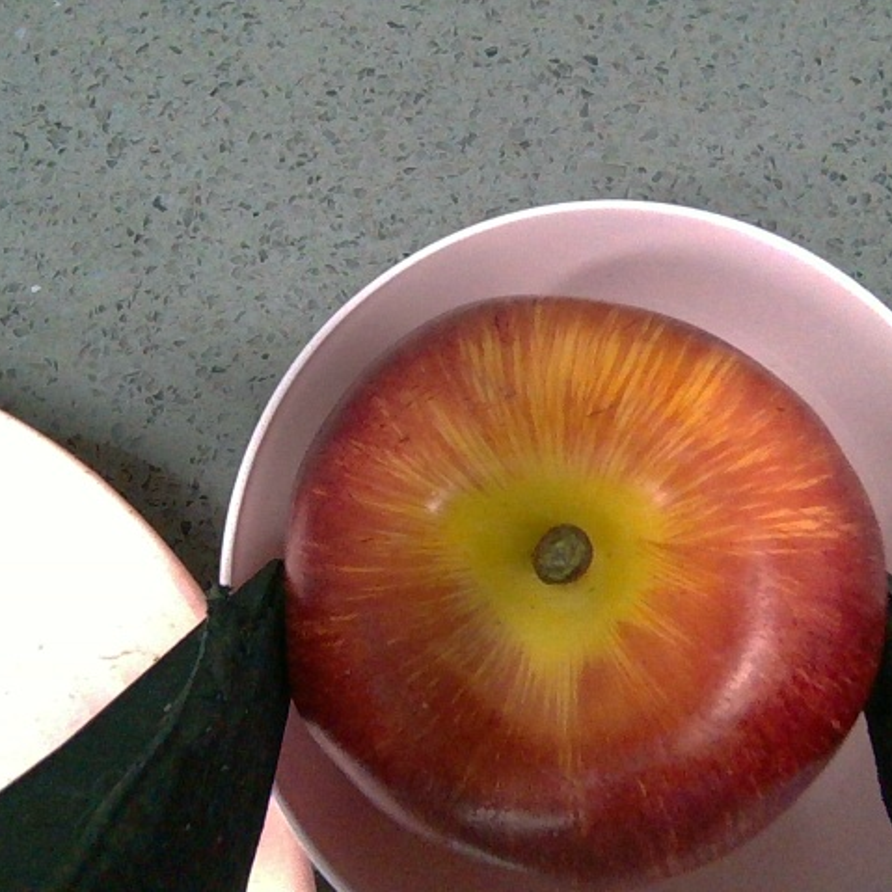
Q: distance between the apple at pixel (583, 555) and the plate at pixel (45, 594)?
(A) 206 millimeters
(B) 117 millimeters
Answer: B
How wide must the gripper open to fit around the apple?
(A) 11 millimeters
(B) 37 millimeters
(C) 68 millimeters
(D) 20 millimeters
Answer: C
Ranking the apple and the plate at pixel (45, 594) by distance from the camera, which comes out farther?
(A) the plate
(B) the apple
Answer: A
